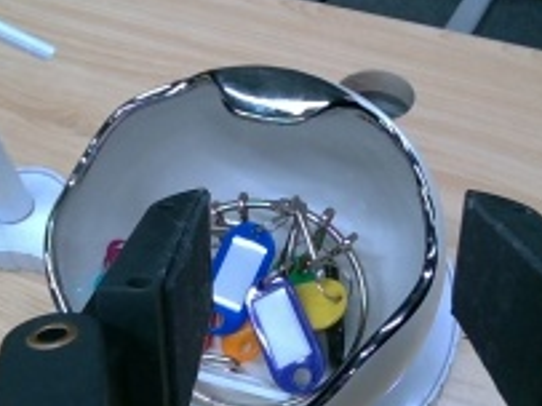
Input: So how far away from us is point 126,207 in this picture?
Output: ~23.7 centimeters
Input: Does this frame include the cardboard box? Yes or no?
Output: No
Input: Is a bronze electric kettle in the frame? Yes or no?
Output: No
